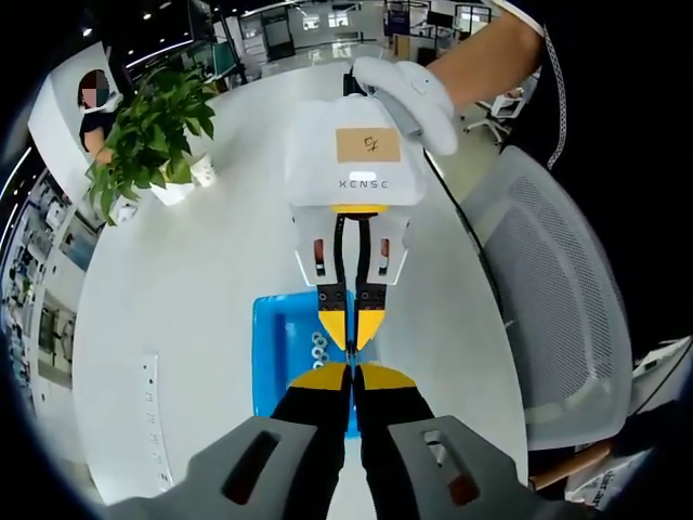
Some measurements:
Between point (455, 250) and point (243, 219), the one that lies farther from the camera is point (243, 219).
Point (509, 245) lies at roughly 31 cm from the camera.
Between point (417, 259) and point (284, 444), the lens is nearest to point (284, 444).
The estimated depth of point (492, 207) from the camera is 33 cm.
